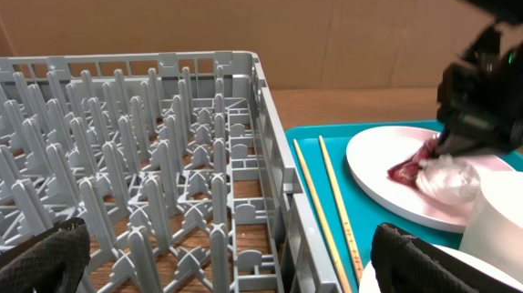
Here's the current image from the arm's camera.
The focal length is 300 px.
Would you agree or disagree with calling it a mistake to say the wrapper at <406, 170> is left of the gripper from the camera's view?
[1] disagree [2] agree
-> 2
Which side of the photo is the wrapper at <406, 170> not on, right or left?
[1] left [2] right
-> 1
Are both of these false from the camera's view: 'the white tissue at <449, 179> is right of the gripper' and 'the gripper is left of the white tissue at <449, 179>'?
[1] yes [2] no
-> 2
